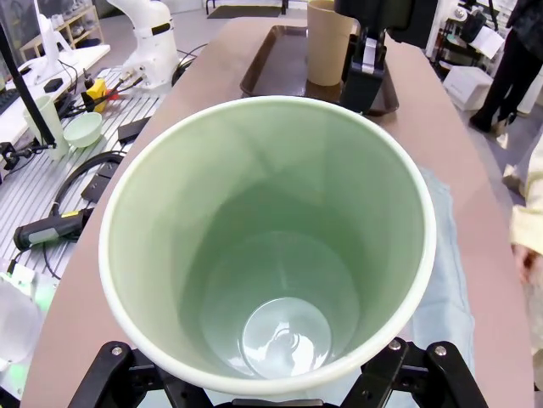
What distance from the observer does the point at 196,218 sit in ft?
0.429

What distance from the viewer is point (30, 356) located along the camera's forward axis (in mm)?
358

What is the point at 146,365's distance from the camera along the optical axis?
8.8 centimetres

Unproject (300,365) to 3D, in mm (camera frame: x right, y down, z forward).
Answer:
(16, 85, 158)

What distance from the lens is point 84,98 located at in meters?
0.725

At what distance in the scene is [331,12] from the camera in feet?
1.396

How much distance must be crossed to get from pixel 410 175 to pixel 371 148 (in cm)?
2.0

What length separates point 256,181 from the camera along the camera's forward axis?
13.5cm

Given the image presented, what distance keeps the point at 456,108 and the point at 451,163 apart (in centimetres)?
224.6

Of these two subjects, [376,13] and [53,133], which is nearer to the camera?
[376,13]

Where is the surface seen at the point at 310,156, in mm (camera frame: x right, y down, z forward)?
(15, -23, 123)

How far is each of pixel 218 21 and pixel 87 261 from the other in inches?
150.21

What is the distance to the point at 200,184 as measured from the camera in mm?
125

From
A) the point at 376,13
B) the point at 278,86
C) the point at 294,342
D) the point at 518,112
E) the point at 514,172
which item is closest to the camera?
the point at 294,342

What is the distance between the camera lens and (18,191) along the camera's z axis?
594 mm

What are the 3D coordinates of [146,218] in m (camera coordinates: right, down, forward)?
(-0.046, 0.002, 0.105)

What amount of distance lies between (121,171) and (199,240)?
356 millimetres

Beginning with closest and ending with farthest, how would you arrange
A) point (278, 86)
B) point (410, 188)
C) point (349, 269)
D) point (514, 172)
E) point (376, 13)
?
point (410, 188), point (349, 269), point (376, 13), point (278, 86), point (514, 172)

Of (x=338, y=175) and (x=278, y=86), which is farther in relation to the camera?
(x=278, y=86)

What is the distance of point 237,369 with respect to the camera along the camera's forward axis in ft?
0.482

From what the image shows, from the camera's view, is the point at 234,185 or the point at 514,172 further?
the point at 514,172

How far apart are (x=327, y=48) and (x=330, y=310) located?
1.566 feet

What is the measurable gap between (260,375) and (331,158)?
0.399 feet
